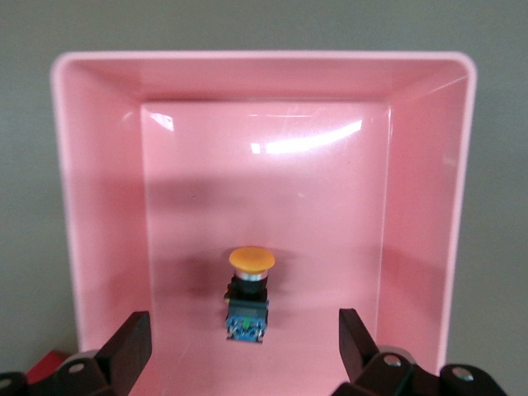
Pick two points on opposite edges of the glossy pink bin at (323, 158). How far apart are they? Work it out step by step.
Physical span: about 24.1 cm
Opposite edges: (67, 223), (458, 223)
Span in pixels = 458 - 67 = 391 px
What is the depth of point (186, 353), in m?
0.32
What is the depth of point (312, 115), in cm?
27.7
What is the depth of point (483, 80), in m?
0.27
